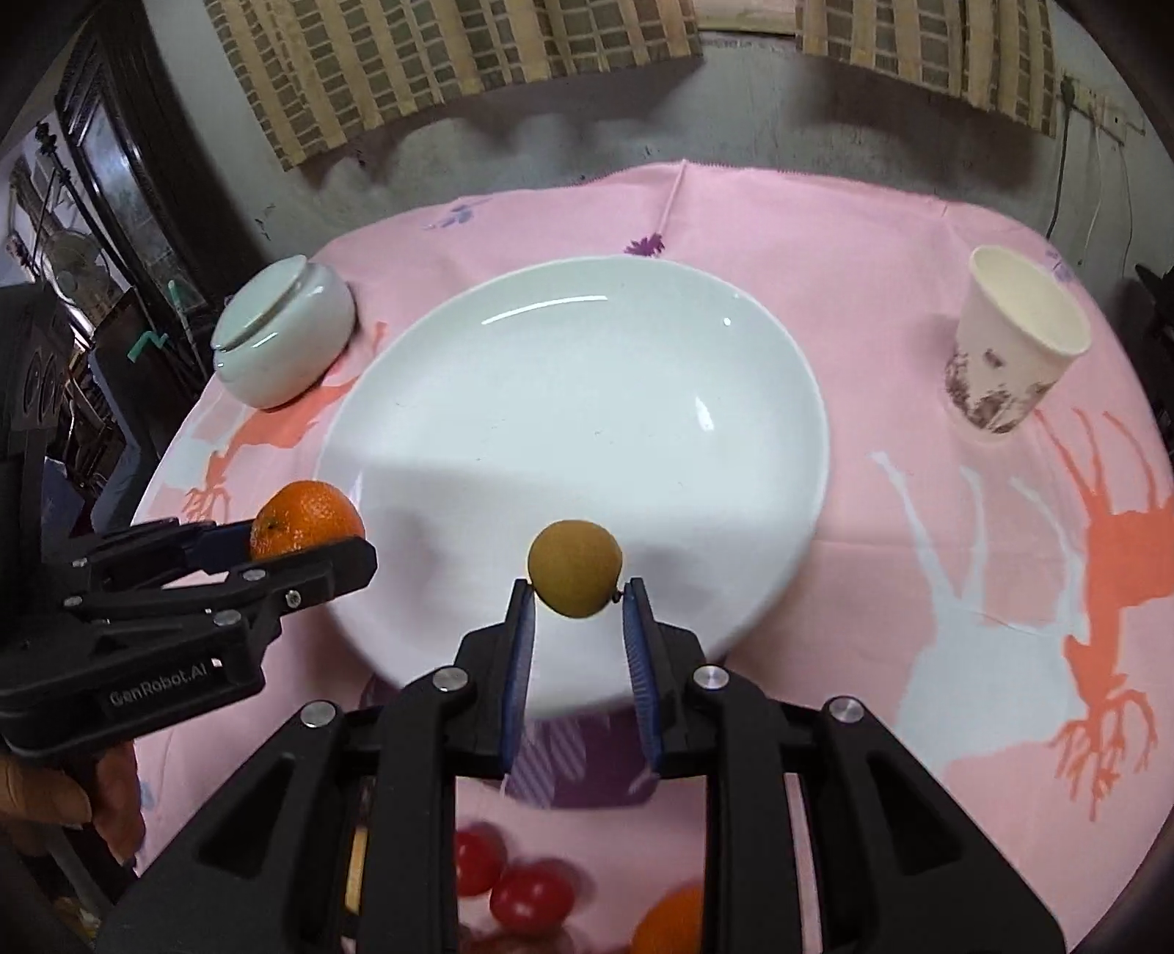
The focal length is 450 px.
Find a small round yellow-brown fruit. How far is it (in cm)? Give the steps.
Pixel: (577, 580)
Edges: (563, 615), (584, 520)
Apparent size = √((584 - 563)² + (615 - 520)²) = 97 px
Real size ≈ 2.5 cm
Depth = focal length · real size / apparent size = 450 · 2.5 / 97 = 11.6 cm
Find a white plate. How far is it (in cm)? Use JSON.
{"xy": [573, 412], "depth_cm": 23.3}
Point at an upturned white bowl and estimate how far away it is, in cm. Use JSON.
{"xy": [283, 331], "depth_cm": 27.1}
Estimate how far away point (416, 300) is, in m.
0.318
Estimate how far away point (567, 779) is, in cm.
14.8
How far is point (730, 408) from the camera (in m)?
0.209
